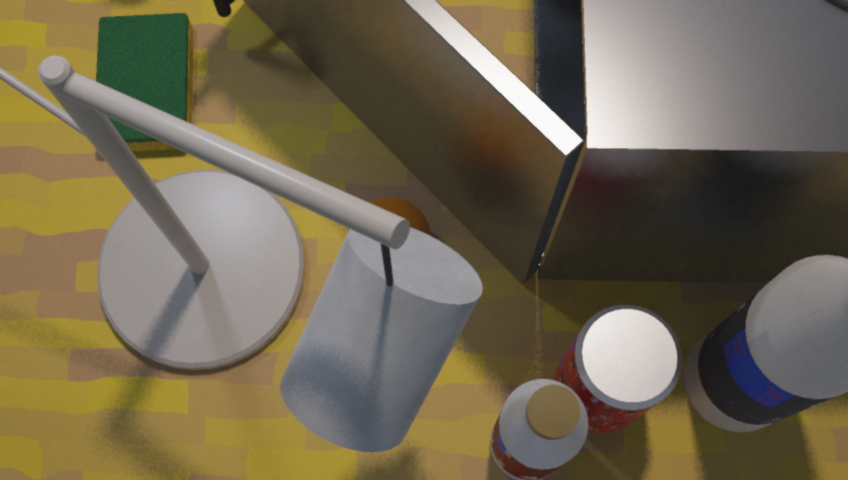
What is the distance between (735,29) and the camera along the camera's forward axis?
54.3cm

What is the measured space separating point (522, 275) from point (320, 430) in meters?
0.285

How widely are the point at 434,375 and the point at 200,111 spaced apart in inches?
15.70

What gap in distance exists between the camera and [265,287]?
2.442 feet

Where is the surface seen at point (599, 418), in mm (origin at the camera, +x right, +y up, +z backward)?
(115, -117, -661)

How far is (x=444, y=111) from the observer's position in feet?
2.041

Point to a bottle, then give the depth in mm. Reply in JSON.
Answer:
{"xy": [538, 430], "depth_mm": 569}

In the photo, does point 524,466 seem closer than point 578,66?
Yes

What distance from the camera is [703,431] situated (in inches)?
28.52

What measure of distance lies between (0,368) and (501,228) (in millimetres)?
382

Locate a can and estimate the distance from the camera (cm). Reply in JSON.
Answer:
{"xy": [621, 365], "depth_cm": 61.6}

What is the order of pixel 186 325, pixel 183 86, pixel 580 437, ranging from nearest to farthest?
pixel 580 437 → pixel 186 325 → pixel 183 86

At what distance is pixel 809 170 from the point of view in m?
0.545

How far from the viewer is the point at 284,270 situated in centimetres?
74.8

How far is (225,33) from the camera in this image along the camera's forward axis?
2.709 ft

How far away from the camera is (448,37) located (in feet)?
1.779

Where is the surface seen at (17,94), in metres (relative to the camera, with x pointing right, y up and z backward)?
(-0.327, 0.117, -0.809)

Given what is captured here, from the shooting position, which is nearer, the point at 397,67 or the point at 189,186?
the point at 397,67

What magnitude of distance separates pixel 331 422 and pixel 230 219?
31.1 centimetres
